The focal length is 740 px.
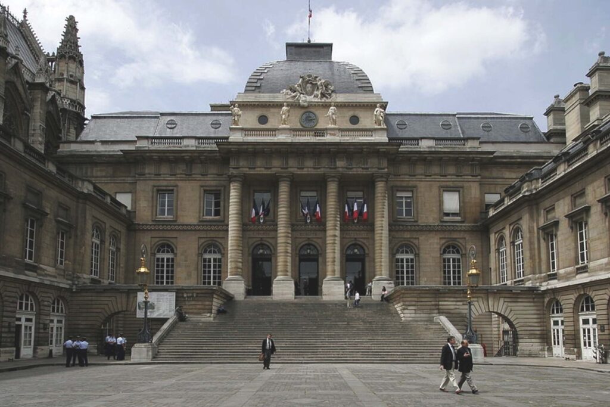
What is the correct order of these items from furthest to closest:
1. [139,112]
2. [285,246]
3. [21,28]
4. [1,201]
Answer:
1. [21,28]
2. [139,112]
3. [285,246]
4. [1,201]

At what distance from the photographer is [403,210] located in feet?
171

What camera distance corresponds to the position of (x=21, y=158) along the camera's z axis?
3412 cm

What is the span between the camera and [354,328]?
3916cm

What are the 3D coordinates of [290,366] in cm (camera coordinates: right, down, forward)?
(-61, 675, 3086)

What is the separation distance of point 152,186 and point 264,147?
8.66m

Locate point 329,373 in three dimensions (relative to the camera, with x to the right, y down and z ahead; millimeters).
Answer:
(855, 5895, 25719)

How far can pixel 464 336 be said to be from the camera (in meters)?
36.2

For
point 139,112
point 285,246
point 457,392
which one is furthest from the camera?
point 139,112

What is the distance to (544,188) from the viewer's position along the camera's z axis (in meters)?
39.2

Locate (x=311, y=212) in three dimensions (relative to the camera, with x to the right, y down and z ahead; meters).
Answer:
(0.48, 0.62, 51.62)

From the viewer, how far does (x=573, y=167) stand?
35531 millimetres

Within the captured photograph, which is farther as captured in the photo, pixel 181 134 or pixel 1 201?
pixel 181 134

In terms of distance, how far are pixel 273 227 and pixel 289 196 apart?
2485mm

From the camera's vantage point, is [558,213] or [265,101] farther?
[265,101]

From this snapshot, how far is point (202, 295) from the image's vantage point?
131 feet

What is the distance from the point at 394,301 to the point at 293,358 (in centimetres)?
1101

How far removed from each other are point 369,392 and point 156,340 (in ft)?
61.2

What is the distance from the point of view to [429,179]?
52.2 m

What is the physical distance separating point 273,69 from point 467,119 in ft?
50.5

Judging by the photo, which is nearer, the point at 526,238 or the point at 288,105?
the point at 526,238

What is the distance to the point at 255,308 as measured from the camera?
142 feet

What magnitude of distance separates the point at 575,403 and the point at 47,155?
150 feet
